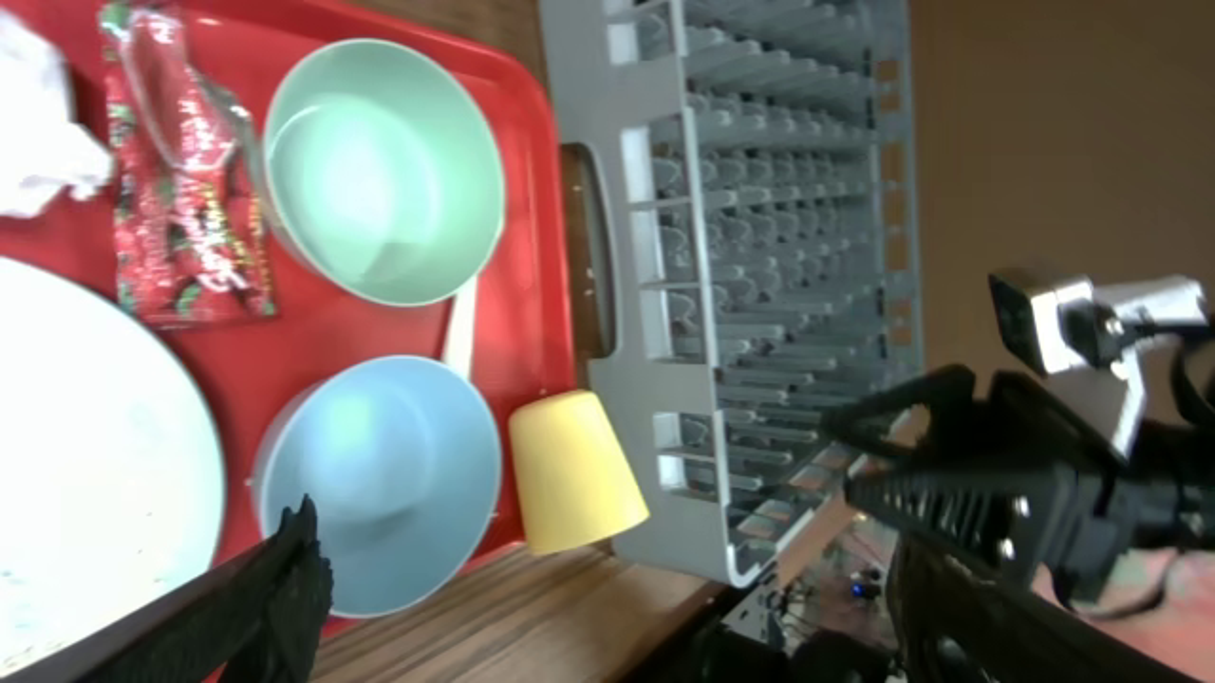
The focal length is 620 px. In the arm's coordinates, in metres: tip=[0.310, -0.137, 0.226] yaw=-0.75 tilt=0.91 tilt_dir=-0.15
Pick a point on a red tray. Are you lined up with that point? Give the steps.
Red tray: pixel (255, 361)
Spot straight below the gripper: (204, 423)
Error right in the picture ≈ 0.024 m
Error up in the picture ≈ 0.024 m
Picture right, in the arm's axes = (cos(yaw), sin(yaw)) = (cos(-0.75), sin(-0.75)) = (0.732, -0.682)
Picture up, in the arm's axes = (-sin(yaw), cos(yaw)) = (0.682, 0.732)
Move = error right · picture right + error up · picture up = 0.024 · (0.732, -0.682) + 0.024 · (0.682, 0.732) = (0.034, 0.001) m
Goal = tip + move = (0.310, -0.137) + (0.034, 0.001) = (0.344, -0.136) m
Distance to move = √(0.034² + 0.001²) = 0.034 m
Lined up (within 0.02 m)? 0.034 ≥ 0.02, so no
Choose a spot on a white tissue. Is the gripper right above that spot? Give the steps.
White tissue: pixel (52, 158)
Spot straight below the gripper: (204, 423)
Error right in the picture ≈ -0.048 m
Error up in the picture ≈ 0.093 m
Picture right, in the arm's axes = (cos(yaw), sin(yaw)) = (cos(-0.75), sin(-0.75)) = (0.732, -0.682)
Picture up, in the arm's axes = (-sin(yaw), cos(yaw)) = (0.682, 0.732)
Move = error right · picture right + error up · picture up = -0.048 · (0.732, -0.682) + 0.093 · (0.682, 0.732) = (0.028, 0.101) m
Goal = tip + move = (0.310, -0.137) + (0.028, 0.101) = (0.338, -0.036) m
Distance to move = √(0.028² + 0.101²) = 0.105 m
Lined up (within 0.02 m)? 0.105 ≥ 0.02, so no
